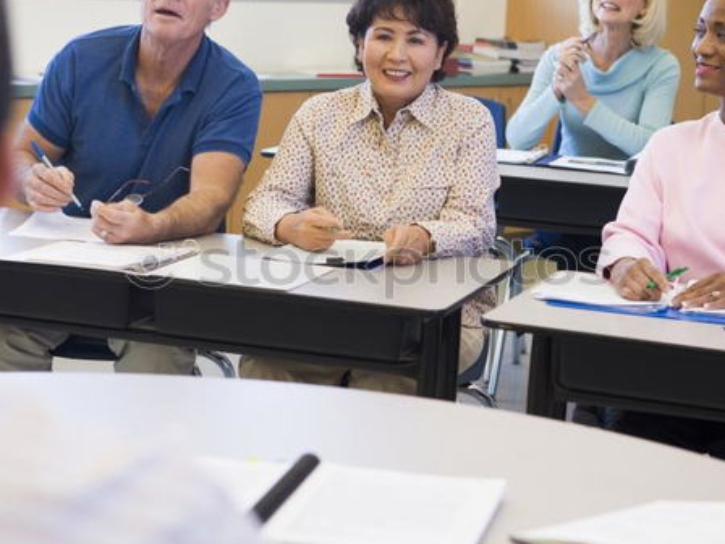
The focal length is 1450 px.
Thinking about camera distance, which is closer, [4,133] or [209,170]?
[4,133]

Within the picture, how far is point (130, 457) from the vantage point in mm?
776

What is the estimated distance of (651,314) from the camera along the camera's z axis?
2560 mm

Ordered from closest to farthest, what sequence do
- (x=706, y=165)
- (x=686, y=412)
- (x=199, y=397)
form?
1. (x=199, y=397)
2. (x=686, y=412)
3. (x=706, y=165)

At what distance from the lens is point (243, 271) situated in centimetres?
282

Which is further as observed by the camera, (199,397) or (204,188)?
(204,188)

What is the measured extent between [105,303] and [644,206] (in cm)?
111

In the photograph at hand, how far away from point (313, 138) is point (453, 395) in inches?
30.0

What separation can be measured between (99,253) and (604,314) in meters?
1.02

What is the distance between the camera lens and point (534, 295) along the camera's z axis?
2.68 m

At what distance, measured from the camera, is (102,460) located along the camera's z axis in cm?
76

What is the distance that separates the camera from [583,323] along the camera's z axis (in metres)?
2.48

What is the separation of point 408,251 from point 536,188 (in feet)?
4.24

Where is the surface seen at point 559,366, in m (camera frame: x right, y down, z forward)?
(0.34, 0.17, 2.54)

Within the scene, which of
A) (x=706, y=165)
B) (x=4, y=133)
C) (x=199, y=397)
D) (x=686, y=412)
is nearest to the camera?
(x=4, y=133)

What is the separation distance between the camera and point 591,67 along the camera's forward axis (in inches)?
190

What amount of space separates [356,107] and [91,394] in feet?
4.87

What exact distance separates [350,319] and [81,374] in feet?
2.51

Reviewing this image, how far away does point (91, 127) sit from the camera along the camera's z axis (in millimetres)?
3327

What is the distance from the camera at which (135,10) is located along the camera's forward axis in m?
5.68

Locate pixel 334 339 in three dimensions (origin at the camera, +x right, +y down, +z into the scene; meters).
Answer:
(-0.05, 0.13, 2.71)

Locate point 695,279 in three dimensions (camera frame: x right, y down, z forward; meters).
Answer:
(0.66, 0.01, 2.89)

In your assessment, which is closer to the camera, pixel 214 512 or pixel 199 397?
pixel 214 512
